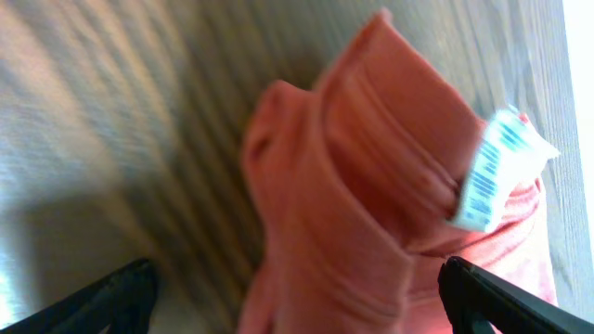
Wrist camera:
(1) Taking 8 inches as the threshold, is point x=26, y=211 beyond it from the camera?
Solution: nope
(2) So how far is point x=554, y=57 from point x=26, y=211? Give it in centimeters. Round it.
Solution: 37 centimeters
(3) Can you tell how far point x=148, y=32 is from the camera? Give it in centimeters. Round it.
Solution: 10 centimeters
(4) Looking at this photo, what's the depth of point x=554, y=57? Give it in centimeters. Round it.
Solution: 26 centimeters
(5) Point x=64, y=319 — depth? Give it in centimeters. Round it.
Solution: 6 centimeters
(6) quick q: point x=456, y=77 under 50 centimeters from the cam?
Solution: yep
